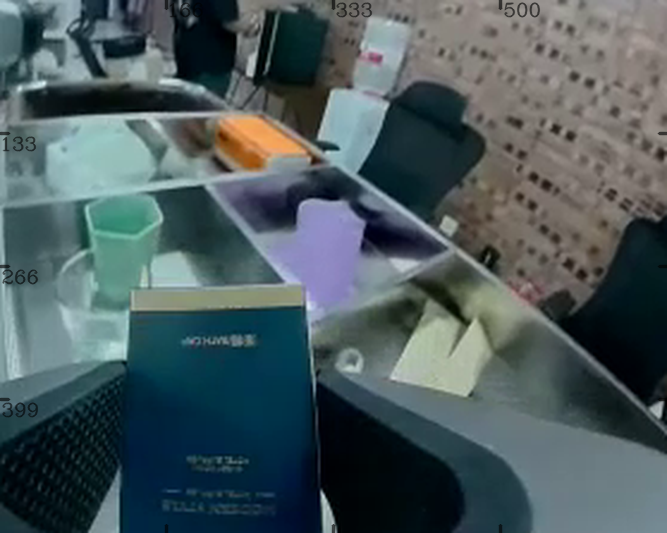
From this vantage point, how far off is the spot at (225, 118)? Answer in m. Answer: 0.67
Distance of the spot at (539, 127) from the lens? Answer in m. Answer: 2.23
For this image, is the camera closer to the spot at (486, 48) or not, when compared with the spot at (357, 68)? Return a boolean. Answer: true
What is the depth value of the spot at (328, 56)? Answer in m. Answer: 3.31
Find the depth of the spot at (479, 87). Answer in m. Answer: 2.41
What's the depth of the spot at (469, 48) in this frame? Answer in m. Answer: 2.36
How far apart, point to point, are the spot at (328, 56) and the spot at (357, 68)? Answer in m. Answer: 0.87
